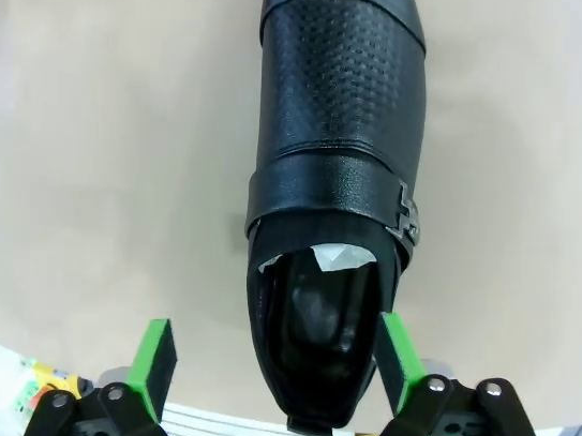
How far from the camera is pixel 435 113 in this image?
0.681 ft

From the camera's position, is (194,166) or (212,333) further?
(212,333)

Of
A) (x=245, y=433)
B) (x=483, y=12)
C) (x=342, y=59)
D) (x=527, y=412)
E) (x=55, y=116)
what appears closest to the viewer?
(x=342, y=59)

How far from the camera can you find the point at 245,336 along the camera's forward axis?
277mm

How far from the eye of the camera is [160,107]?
22.5cm

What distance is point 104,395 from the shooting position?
8.9 centimetres

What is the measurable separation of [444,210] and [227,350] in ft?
0.611

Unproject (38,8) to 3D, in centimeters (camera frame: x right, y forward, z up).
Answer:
(-17.8, 20.6, 15.1)

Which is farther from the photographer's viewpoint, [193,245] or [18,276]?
[18,276]

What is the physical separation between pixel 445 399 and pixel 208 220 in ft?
0.620

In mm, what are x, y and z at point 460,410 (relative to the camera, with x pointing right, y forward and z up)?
(46, 89, -51)

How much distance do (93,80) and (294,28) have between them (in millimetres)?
146

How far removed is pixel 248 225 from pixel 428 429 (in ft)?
0.346

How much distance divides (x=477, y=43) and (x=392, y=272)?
144mm

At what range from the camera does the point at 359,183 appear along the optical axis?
14.3cm

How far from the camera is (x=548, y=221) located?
22.0 cm

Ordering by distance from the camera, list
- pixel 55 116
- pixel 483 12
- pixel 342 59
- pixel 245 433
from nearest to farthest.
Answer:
pixel 342 59 → pixel 483 12 → pixel 55 116 → pixel 245 433

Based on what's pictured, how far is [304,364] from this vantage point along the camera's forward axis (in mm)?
171

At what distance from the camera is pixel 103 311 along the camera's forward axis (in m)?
0.288

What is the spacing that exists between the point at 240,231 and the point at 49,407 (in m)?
0.175

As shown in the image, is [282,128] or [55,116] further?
[55,116]

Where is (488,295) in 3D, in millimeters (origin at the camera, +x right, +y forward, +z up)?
(137, 243, -53)

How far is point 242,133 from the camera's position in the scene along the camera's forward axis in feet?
0.738
